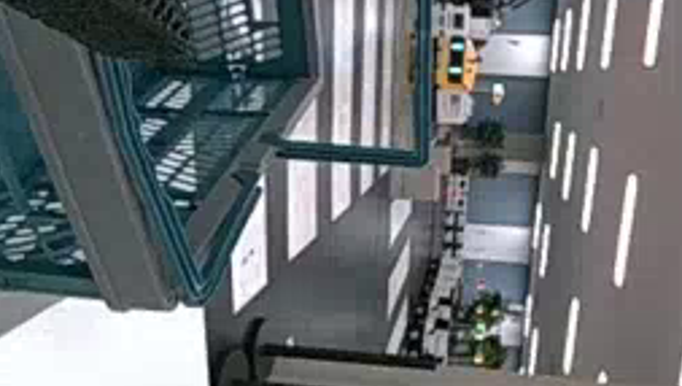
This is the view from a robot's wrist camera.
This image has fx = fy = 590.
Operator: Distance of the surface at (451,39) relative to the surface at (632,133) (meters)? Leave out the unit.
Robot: 2.32
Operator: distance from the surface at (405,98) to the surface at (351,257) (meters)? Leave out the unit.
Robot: 2.66
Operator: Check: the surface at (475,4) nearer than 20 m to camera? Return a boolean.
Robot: True
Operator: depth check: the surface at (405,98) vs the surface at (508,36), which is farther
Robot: surface at (508,36)
